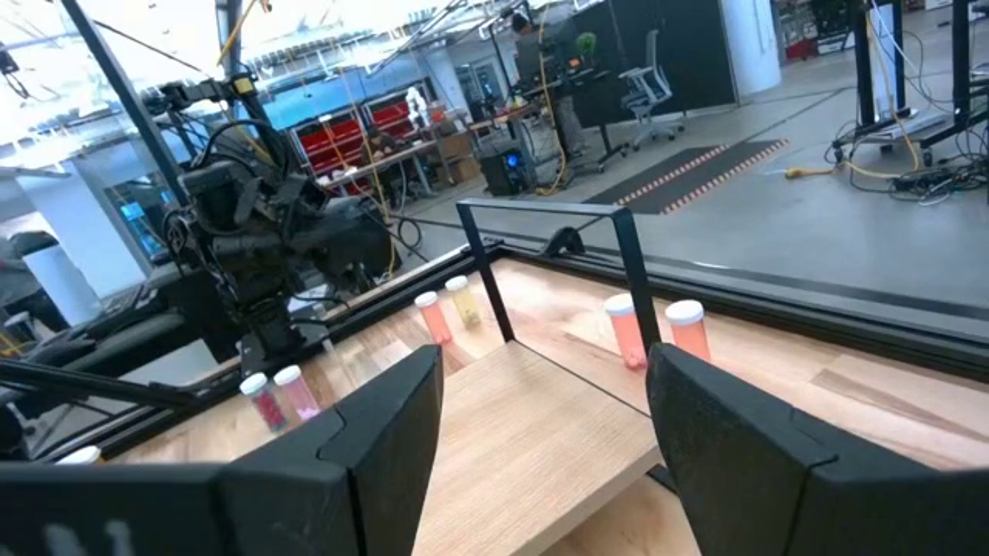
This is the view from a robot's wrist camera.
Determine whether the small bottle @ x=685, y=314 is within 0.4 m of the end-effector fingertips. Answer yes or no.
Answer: yes
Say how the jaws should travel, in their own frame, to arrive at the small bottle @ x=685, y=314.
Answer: right 0.113 m, then down 0.083 m, then forward 0.208 m
